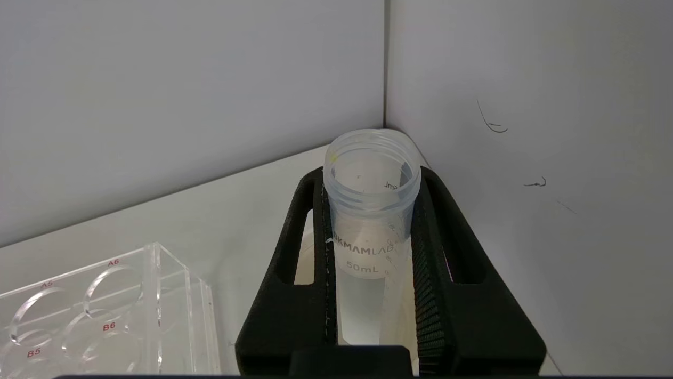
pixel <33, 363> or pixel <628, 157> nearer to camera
pixel <628, 157>

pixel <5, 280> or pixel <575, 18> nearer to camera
pixel <575, 18>

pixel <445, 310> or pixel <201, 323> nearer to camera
pixel <445, 310>

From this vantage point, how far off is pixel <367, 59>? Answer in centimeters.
29.0

